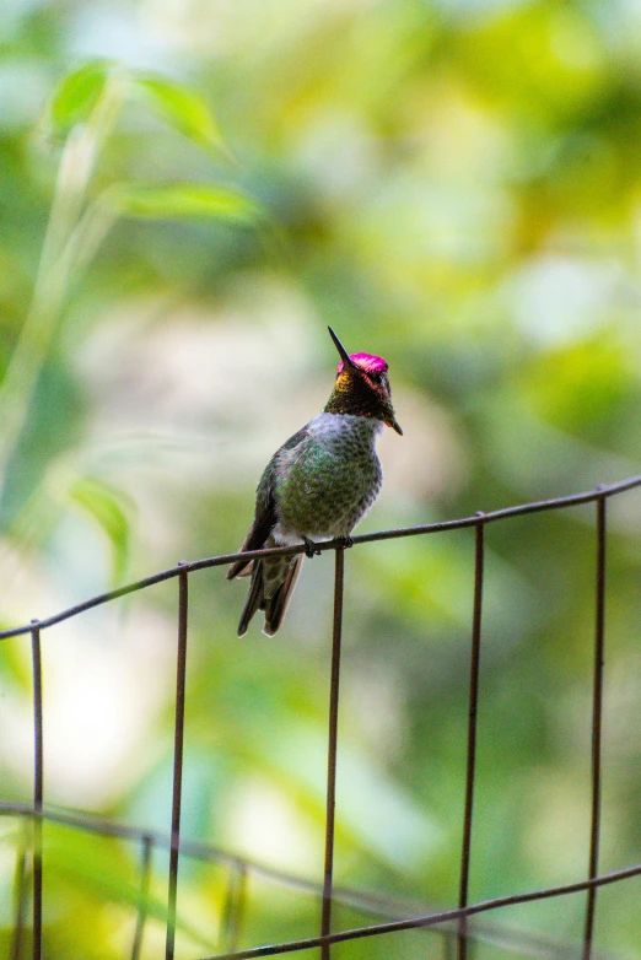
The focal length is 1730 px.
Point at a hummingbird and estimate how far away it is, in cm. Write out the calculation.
Location: (318, 484)
Edges: (240, 636), (382, 359)
Apparent size = sqrt((382 - 240)^2 + (636 - 359)^2) = 311 px
Real size: about 8.8 cm
Depth = focal length * real size / apparent size = 1730 * 8.8 / 311 = 49.0 cm
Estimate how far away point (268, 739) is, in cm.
64.9
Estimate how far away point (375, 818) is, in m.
0.65
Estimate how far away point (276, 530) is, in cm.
49.4
